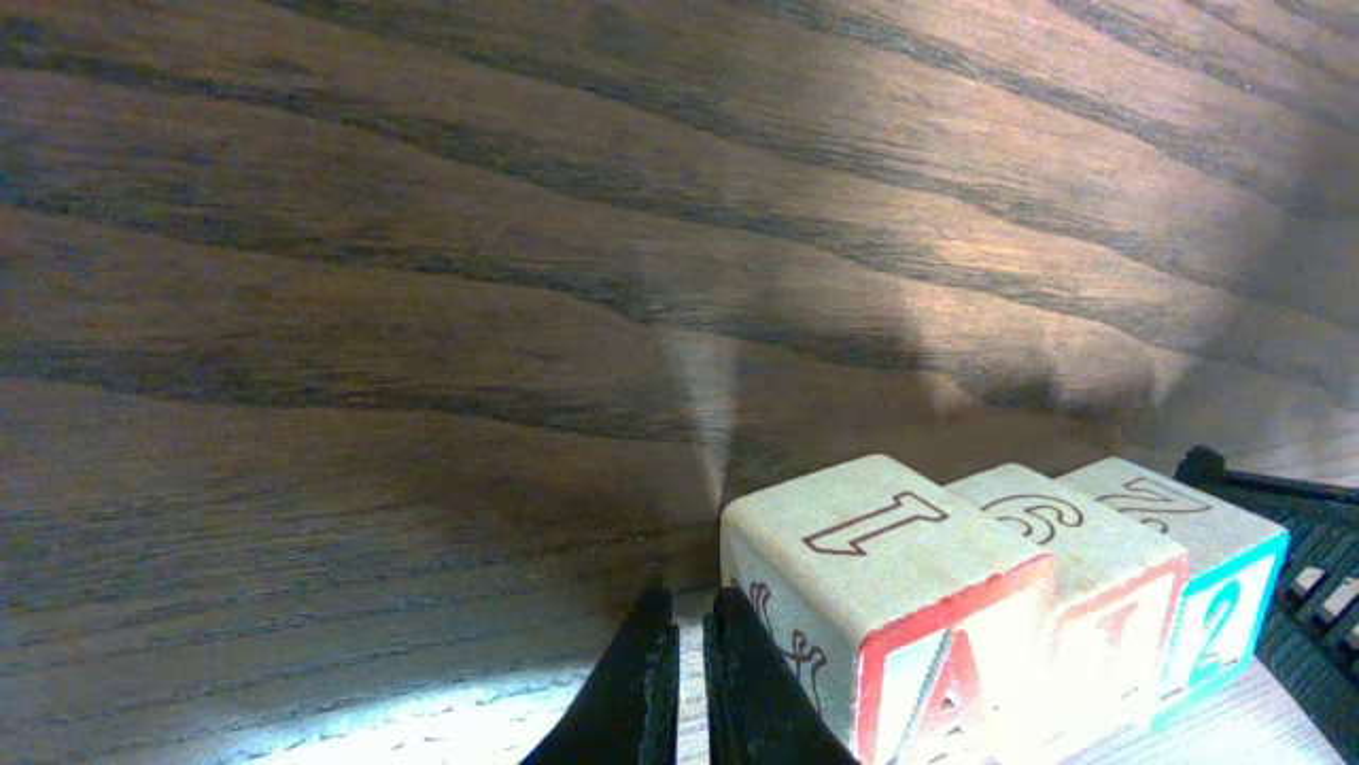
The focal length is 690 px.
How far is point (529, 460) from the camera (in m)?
0.08
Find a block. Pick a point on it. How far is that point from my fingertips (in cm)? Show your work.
Where the fingertips would meet: pixel (677, 627), depth ≈ 9.5 cm
Block: pixel (899, 591), depth ≈ 7.6 cm
Forward = object depth - fingertip depth = 7.6 - 9.5 = -1.9 cm
Right of the fingertips ≈ 2.5 cm
Down from the fingertips ≈ -1.1 cm
Straight-line distance = √(forward² + right² + down²) = √((-1.9)² + 2.5² + (-1.1)²) = 3.3 cm
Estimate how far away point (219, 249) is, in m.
0.06
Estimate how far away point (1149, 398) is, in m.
0.14
